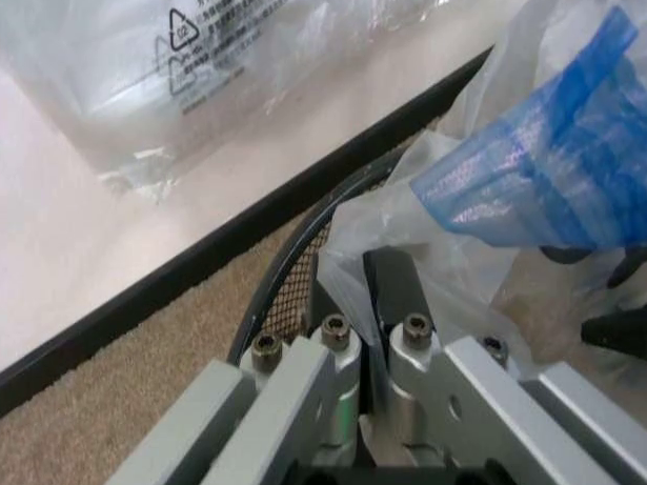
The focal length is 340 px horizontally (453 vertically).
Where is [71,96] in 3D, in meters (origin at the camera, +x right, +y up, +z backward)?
(-0.143, 0.062, -0.192)

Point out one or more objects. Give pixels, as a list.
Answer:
- bag [465, 249]

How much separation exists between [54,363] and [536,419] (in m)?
0.494

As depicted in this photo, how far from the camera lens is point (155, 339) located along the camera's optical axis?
426mm

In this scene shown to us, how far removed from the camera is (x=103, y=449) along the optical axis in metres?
0.382

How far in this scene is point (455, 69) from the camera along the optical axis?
1.600 feet

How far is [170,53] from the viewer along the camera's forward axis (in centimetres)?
21.1

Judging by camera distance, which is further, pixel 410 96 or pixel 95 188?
pixel 410 96

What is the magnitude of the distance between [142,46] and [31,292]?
0.257 m

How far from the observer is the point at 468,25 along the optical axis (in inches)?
17.70

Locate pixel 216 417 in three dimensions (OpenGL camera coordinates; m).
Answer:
(-0.022, -0.027, -0.070)

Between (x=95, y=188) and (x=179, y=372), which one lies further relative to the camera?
(x=179, y=372)

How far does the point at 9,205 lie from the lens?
27.8 cm

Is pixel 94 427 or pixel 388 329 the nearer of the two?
pixel 388 329

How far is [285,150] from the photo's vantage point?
40.9 centimetres

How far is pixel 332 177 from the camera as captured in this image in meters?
0.472

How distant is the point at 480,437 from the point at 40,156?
0.334 m

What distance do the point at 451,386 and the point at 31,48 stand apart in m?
0.226
